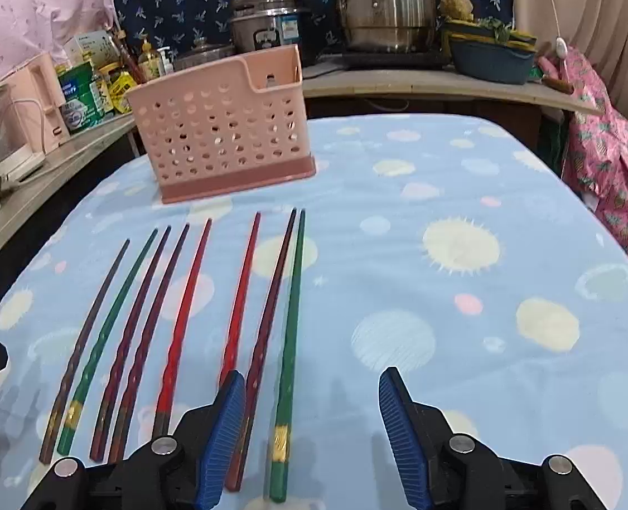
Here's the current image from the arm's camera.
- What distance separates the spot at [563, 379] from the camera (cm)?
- about 15 cm
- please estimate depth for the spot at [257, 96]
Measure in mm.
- about 318 mm
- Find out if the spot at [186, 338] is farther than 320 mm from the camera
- no
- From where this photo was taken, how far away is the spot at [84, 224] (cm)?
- about 39 cm
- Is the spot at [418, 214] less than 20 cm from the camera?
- no
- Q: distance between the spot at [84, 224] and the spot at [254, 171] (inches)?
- about 10 in
